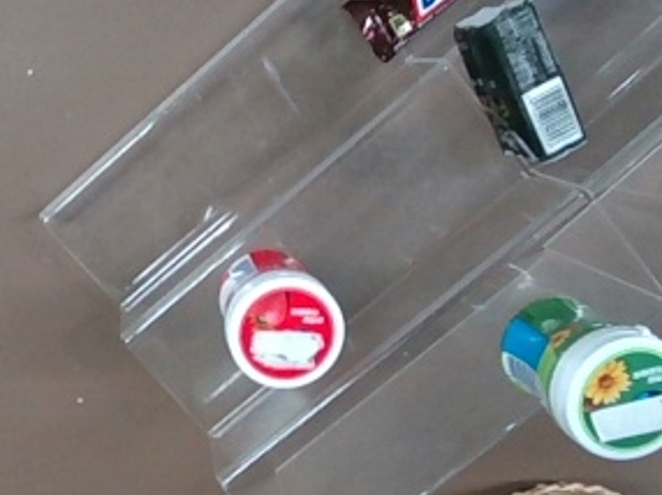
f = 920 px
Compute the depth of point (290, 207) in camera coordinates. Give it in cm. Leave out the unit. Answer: 57.0
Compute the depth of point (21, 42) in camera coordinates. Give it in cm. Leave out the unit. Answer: 52.7
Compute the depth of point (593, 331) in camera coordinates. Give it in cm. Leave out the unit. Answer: 38.5
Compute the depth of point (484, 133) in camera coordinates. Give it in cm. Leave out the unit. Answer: 58.7
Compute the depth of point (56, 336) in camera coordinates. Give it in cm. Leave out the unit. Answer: 56.2
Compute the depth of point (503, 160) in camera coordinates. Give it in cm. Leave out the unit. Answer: 59.2
